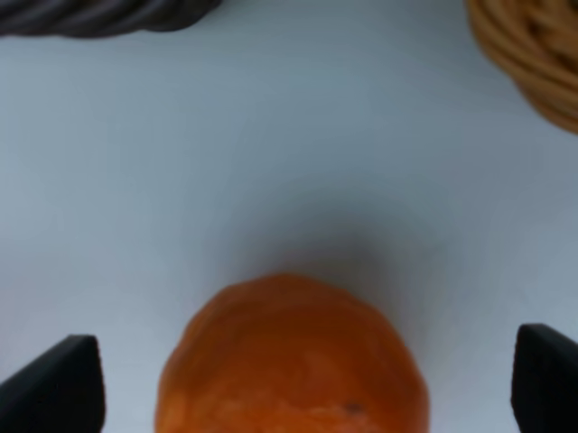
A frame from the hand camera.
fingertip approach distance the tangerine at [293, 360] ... 0.7cm
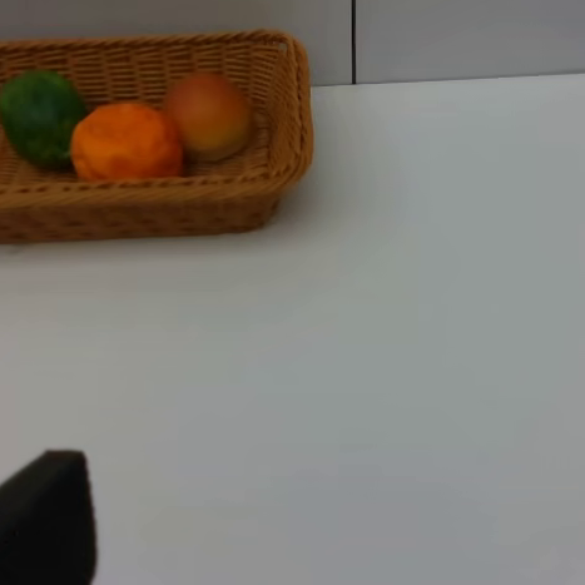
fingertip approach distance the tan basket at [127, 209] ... 39.9cm
